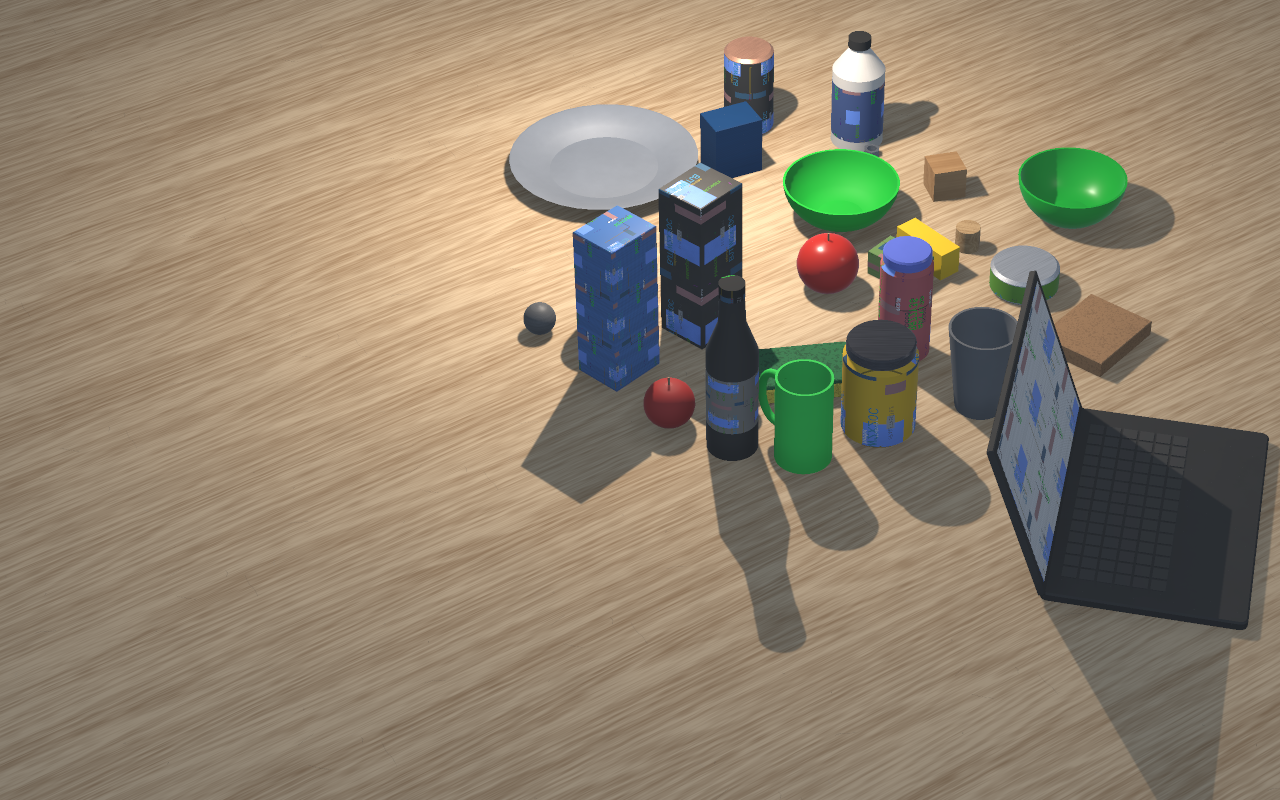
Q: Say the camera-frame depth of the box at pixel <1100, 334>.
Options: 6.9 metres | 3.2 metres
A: 3.2 metres
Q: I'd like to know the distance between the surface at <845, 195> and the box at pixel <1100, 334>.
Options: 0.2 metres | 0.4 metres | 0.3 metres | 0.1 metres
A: 0.4 metres
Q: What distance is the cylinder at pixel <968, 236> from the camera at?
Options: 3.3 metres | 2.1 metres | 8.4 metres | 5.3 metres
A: 3.3 metres
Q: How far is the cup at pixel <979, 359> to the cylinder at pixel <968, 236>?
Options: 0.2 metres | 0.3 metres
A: 0.3 metres
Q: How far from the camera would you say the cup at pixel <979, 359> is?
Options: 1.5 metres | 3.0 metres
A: 3.0 metres
